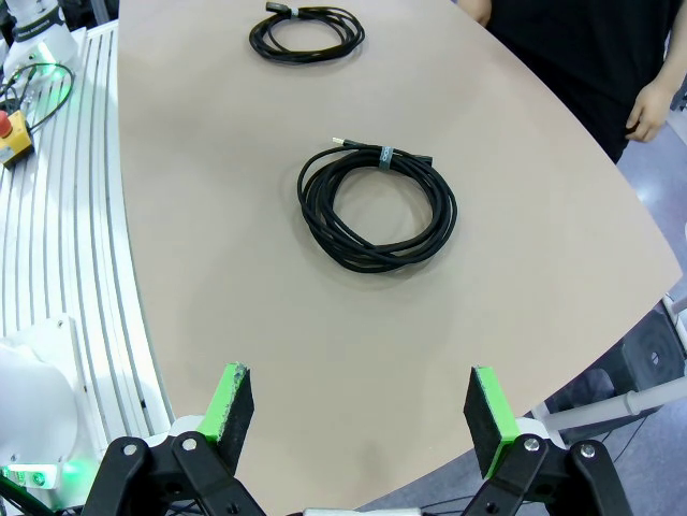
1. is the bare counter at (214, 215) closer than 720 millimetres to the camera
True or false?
True.
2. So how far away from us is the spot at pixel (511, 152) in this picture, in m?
0.420 metres or so.
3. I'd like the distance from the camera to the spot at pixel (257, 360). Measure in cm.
The depth is 28.9 centimetres.
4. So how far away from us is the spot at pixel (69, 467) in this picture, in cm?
Maybe 33.3 centimetres.
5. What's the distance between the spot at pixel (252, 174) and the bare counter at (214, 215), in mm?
Around 58 millimetres.
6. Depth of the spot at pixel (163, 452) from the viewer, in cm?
Depth: 8.6 centimetres.
